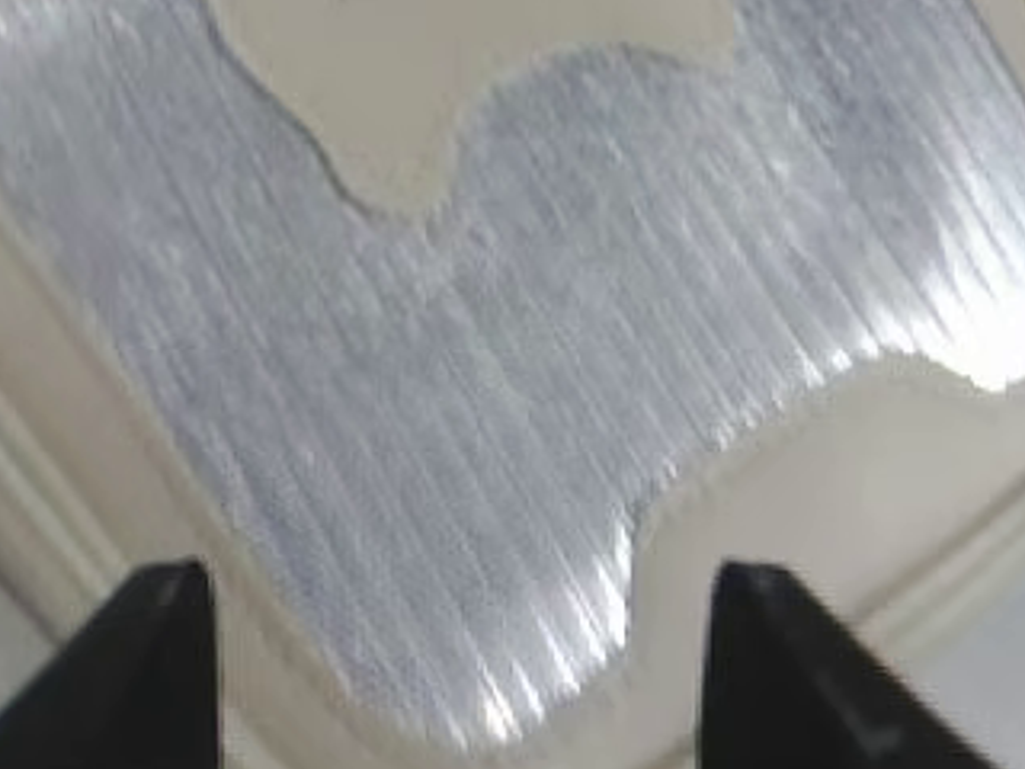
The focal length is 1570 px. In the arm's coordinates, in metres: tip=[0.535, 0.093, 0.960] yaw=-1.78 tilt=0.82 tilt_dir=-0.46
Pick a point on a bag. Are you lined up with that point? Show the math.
Bag: at (462, 264)
Going straight down, the gripper lands at: (303, 748)
Offset right in the picture: about 0.019 m
Offset up in the picture: about 0.062 m
Picture right, in the arm's axes = (cos(yaw), sin(yaw)) = (cos(-1.78), sin(-1.78)) = (-0.208, -0.978)
Picture up, in the arm's axes = (-sin(yaw), cos(yaw)) = (0.978, -0.208)
Move = offset right * picture right + offset up * picture up = 0.019 * (-0.208, -0.978) + 0.062 * (0.978, -0.208) = (0.057, -0.031) m
Target = tip + move = (0.535, 0.093) + (0.057, -0.031) = (0.592, 0.062) m
Distance to move = sqrt(0.057^2 + (-0.031)^2) = 0.065 m
Lined up (within 0.02 m)? 0.065 >= 0.02, so no
